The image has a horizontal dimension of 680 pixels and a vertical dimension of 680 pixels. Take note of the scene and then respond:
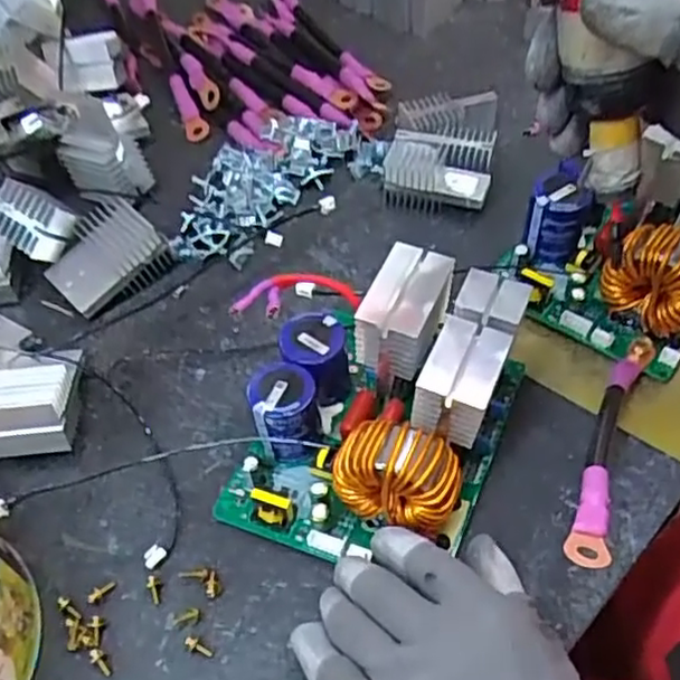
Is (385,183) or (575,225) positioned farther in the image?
(385,183)

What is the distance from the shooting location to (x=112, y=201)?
0.482m

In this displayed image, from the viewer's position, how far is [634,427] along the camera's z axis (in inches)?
15.33

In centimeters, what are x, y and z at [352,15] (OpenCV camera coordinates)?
(1.3, -27.7, 70.1)

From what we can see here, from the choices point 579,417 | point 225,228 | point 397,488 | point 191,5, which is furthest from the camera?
point 191,5

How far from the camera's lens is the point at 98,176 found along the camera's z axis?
1.664 feet

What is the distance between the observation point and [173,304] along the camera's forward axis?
0.470 metres

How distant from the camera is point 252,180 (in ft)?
1.718

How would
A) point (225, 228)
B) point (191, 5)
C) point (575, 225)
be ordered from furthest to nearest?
1. point (191, 5)
2. point (225, 228)
3. point (575, 225)

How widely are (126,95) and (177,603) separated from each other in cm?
39.5

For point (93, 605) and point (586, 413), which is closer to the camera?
point (93, 605)

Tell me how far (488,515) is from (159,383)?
201 mm

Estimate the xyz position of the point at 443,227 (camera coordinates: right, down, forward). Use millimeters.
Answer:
(69, -72, 508)

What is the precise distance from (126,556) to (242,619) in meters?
0.069

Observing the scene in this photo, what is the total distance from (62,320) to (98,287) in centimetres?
3.0

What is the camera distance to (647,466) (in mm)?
376

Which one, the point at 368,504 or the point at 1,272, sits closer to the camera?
the point at 368,504

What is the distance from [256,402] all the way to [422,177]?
8.39 inches

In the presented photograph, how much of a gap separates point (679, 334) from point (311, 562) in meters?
0.241

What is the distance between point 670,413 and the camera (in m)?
0.397

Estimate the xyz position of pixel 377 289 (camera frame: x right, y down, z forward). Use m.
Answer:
(0.019, -0.023, 0.367)

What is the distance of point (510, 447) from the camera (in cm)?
38.4

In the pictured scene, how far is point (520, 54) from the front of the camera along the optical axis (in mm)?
639
